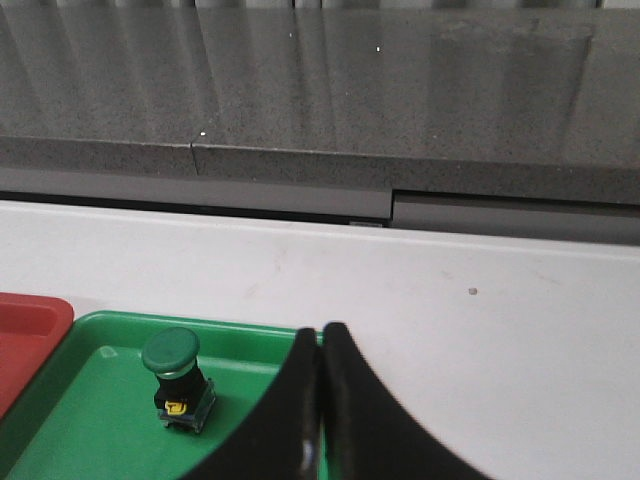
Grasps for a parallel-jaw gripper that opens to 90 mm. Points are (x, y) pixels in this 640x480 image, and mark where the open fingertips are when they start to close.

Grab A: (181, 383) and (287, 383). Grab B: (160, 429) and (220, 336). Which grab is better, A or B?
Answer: B

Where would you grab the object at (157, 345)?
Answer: [[136, 393], [219, 359]]

